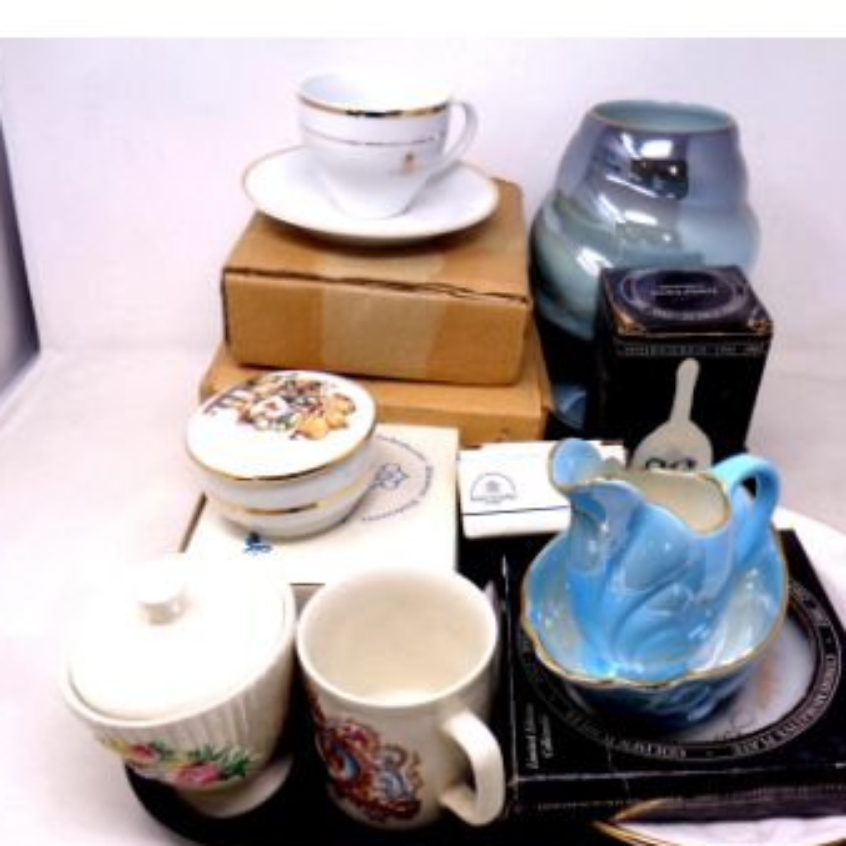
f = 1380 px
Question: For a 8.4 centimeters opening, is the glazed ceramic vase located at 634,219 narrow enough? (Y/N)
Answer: N

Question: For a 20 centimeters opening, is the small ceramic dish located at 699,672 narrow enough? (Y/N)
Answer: Y

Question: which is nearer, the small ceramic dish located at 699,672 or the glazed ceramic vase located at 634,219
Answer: The small ceramic dish

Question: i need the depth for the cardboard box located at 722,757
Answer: 55.5 centimeters

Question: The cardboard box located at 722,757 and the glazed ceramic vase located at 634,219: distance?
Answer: 32.1 centimeters

